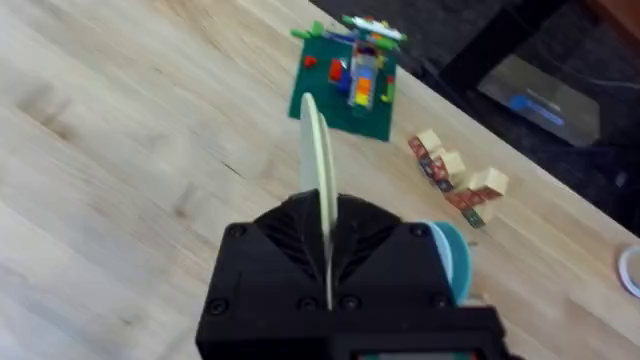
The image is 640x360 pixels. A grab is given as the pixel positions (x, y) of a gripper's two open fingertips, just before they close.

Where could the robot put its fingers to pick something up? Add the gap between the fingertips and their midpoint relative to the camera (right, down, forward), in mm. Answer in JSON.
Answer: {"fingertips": [[468, 168], [499, 199]], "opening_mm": 61, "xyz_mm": [222, 13, 512]}

